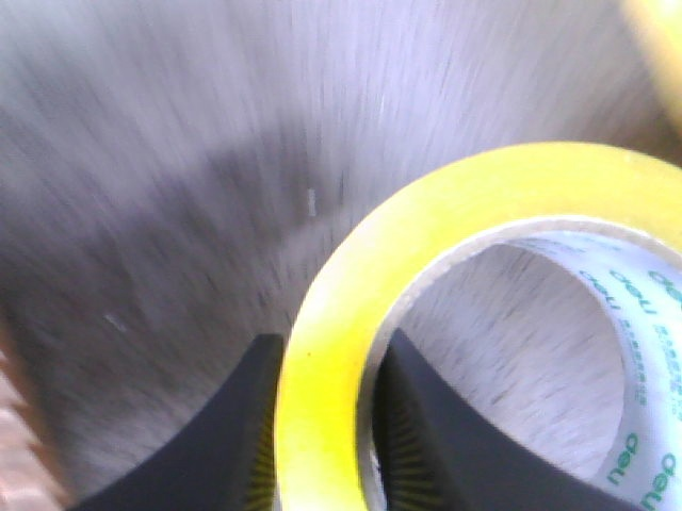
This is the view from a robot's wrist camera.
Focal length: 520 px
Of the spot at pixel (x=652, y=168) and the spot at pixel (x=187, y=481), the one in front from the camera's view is the spot at pixel (x=187, y=481).
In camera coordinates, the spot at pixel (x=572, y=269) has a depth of 12.9cm.
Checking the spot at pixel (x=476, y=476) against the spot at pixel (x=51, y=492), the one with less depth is the spot at pixel (x=476, y=476).
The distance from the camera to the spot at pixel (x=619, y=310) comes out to 12.5cm.
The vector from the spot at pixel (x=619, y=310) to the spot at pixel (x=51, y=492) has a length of 16.4cm.
